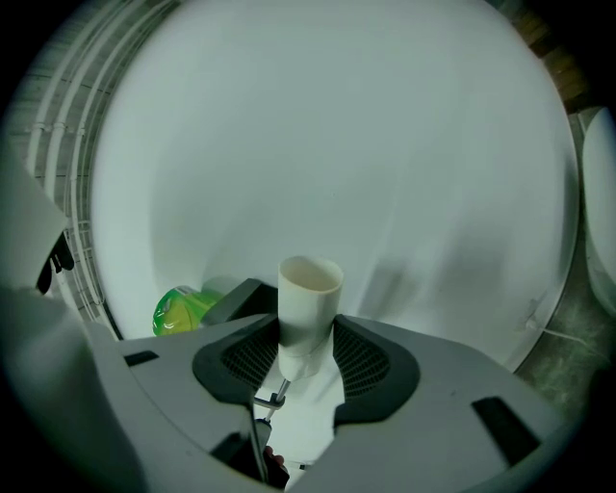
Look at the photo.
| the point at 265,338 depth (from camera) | 3 inches |
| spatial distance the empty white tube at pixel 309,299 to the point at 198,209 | 8 inches |
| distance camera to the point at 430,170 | 4 inches |
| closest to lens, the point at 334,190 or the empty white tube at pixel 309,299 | the empty white tube at pixel 309,299 |
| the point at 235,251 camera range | 7 inches |
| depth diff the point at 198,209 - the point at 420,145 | 2 inches |
